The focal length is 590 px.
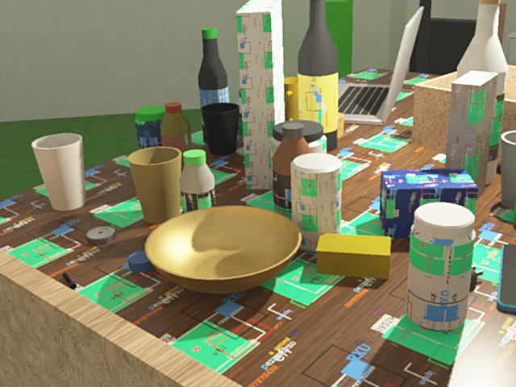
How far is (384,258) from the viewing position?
0.715 meters

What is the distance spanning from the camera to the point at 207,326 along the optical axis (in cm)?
65.4

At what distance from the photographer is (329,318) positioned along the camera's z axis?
657 millimetres

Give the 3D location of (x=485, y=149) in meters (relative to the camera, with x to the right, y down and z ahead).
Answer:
(0.349, -0.067, 0.904)

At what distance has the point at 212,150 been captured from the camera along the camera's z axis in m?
1.169

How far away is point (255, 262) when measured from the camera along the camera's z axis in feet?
2.523

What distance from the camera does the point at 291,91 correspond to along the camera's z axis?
124.8 cm

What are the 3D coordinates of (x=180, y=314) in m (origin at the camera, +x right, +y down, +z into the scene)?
(-0.089, 0.139, 0.676)

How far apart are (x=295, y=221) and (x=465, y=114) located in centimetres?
29.2

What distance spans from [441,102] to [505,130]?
0.132 m

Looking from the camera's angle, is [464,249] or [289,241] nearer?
[464,249]

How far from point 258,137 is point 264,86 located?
8.5 cm

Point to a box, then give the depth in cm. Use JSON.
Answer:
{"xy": [471, 125], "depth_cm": 83.9}

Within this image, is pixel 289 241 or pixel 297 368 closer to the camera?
pixel 297 368

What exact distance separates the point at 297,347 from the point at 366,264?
0.162 m

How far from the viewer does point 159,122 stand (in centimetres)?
110.2

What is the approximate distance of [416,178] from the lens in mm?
819

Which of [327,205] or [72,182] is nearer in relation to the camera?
[327,205]

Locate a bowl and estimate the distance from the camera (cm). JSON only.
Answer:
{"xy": [223, 247], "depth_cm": 80.4}
